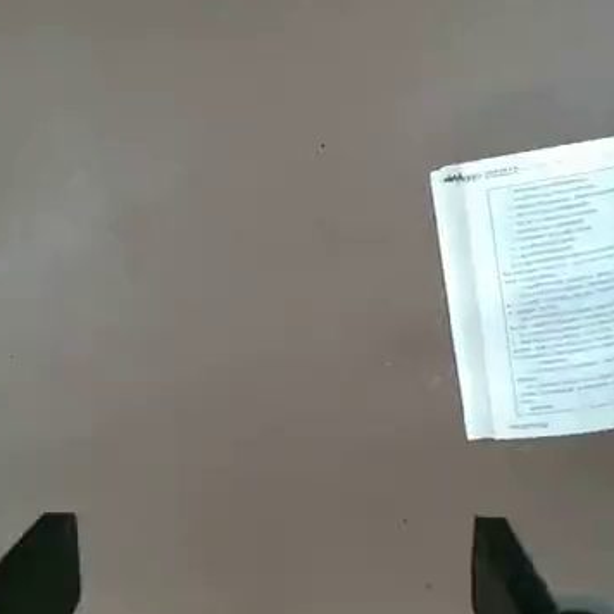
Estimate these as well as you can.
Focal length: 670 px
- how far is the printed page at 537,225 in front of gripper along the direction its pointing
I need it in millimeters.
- Around 393 mm to go.
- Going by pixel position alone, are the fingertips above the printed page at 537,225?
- No.
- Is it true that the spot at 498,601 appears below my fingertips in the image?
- Yes.
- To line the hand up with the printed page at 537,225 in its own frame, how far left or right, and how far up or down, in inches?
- Go 7.1 in right and 2.7 in up.
